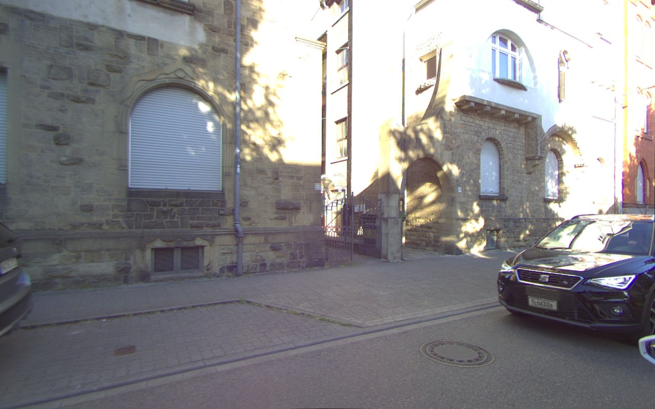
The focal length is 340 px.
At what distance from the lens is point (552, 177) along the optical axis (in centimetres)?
1467

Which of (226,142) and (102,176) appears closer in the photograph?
(102,176)

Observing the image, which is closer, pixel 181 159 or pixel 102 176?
pixel 102 176

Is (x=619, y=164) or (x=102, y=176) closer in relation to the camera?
(x=102, y=176)

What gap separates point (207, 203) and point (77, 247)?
2.36m

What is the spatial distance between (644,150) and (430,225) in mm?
16064

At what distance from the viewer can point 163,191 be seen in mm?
6922

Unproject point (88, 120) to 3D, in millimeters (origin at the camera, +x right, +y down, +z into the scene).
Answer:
(-4408, -1527, 6128)

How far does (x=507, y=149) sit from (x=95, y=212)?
1295 cm

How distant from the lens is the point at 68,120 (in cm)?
601

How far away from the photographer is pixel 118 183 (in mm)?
6358

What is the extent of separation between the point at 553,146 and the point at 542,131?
190 centimetres

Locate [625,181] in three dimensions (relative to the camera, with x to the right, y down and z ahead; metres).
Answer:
(15.36, -1.26, 17.45)

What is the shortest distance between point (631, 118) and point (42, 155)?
25200 mm

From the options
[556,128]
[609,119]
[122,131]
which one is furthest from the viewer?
[609,119]

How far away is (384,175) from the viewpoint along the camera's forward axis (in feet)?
32.1

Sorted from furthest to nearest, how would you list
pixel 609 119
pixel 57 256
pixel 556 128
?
1. pixel 609 119
2. pixel 556 128
3. pixel 57 256

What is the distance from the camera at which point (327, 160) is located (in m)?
19.2

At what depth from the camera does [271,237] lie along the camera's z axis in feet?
25.6

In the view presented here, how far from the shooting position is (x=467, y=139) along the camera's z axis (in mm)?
11487

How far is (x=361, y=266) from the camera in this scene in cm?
867

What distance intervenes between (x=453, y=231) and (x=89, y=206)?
388 inches

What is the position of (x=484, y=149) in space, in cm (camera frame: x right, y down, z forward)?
(566, -203, 1234)
